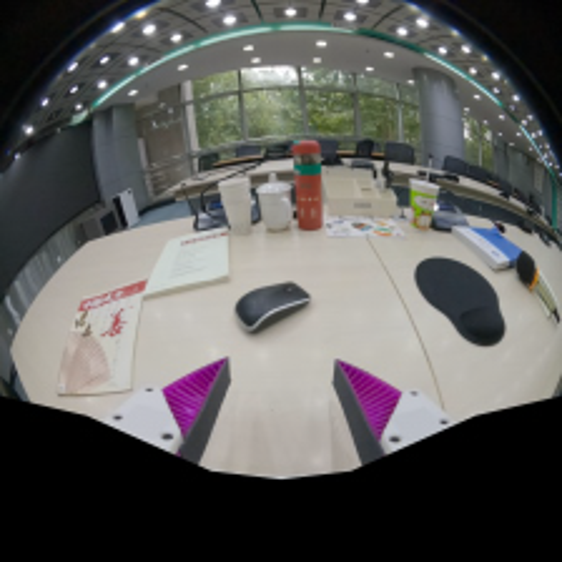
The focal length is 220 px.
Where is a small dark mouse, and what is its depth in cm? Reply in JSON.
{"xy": [259, 309], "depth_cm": 28.7}
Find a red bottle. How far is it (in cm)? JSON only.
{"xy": [307, 154], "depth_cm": 43.2}
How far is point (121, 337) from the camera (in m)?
0.284
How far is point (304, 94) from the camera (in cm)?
367.6
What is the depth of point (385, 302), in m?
0.310
